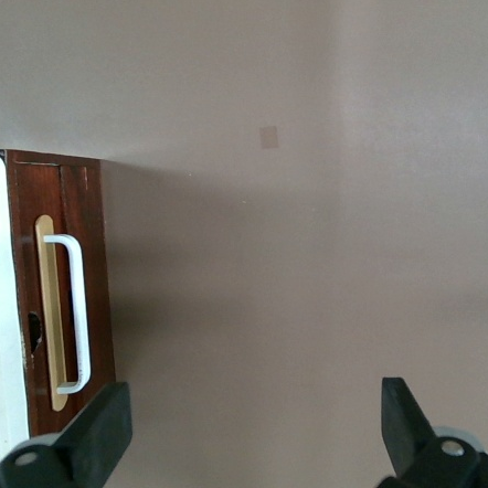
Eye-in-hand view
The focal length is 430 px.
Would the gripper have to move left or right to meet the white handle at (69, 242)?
left
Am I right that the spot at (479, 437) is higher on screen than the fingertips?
no
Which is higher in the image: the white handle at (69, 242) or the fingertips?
the white handle at (69, 242)
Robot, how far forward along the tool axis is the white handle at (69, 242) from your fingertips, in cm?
28.1
